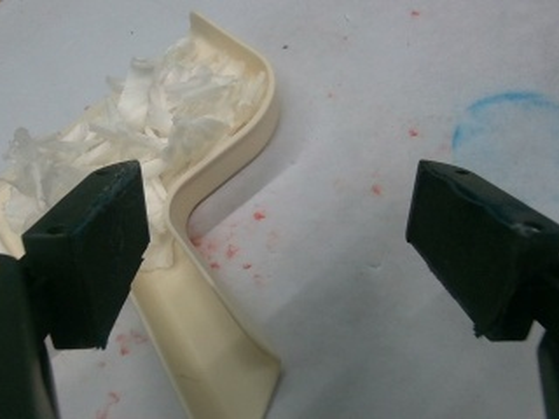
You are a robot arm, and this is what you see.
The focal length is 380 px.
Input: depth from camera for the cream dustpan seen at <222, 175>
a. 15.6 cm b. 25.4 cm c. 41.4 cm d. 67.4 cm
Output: a
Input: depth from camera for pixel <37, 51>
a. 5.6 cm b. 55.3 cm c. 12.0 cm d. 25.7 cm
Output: d
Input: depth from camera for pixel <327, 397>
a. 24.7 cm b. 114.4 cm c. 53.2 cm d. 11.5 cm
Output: d
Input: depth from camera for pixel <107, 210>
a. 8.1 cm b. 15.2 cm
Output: a
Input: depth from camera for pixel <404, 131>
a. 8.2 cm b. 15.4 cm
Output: b
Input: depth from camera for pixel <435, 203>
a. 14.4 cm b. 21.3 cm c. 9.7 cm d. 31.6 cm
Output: c
